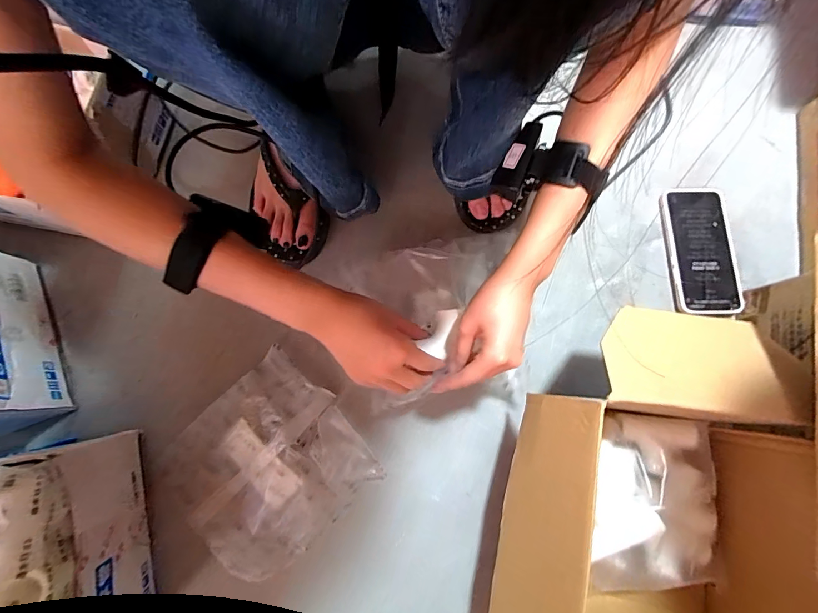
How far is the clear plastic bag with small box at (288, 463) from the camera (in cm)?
43.0
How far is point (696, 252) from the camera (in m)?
0.479
